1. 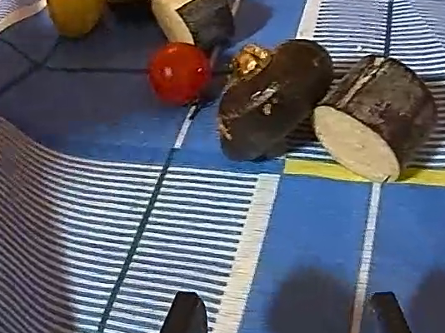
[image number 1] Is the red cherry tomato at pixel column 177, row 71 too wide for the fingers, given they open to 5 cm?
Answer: no
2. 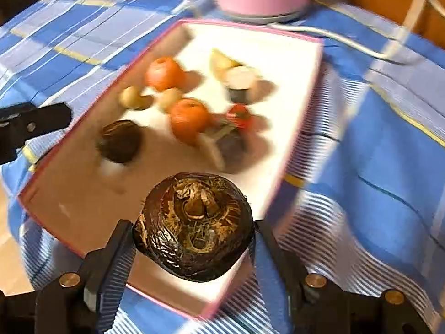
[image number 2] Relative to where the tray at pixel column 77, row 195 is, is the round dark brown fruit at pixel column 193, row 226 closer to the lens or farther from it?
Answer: closer
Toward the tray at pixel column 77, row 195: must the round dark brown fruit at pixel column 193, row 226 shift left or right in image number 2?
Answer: left
